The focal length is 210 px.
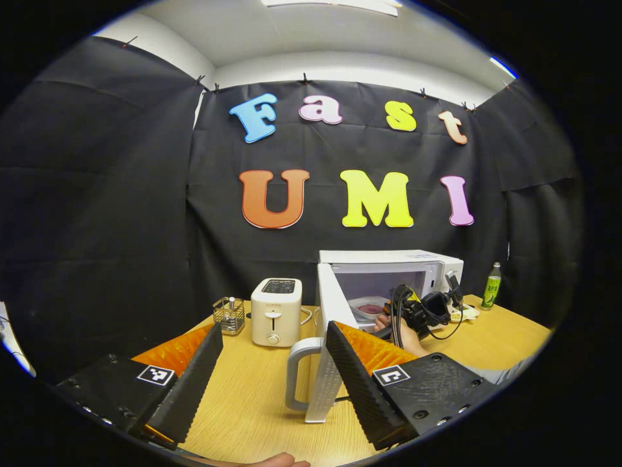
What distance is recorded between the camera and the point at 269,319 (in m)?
0.408

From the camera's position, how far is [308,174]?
872 millimetres

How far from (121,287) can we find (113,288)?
0.033m

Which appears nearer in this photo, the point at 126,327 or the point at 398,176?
the point at 126,327

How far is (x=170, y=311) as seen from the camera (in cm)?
64.6

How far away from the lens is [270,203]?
2.783 feet

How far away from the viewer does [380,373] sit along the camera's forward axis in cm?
6.8

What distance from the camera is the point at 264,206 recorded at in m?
0.845

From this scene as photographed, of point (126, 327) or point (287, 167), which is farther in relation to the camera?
point (287, 167)

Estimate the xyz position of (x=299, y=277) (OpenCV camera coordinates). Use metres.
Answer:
(-0.044, 0.204, 0.835)

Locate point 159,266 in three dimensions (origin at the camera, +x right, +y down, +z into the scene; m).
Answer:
(-0.576, 0.146, 0.633)

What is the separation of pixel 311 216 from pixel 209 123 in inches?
29.58

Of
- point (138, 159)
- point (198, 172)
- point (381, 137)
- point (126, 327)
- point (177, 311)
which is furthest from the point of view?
point (381, 137)

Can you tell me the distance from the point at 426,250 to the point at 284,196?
2.284 feet

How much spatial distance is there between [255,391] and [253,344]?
179 mm

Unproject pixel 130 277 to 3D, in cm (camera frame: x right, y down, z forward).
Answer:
(-62.4, 17.5, 50.7)

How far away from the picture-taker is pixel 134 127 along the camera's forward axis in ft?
1.569

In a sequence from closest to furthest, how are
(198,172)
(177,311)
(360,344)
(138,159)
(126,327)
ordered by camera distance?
(360,344), (126,327), (138,159), (177,311), (198,172)

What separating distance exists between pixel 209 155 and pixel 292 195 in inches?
17.72

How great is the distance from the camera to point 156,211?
628mm

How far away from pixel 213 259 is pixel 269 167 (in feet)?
1.718

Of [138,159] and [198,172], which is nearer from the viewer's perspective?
[138,159]

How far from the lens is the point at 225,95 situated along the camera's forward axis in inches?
33.39
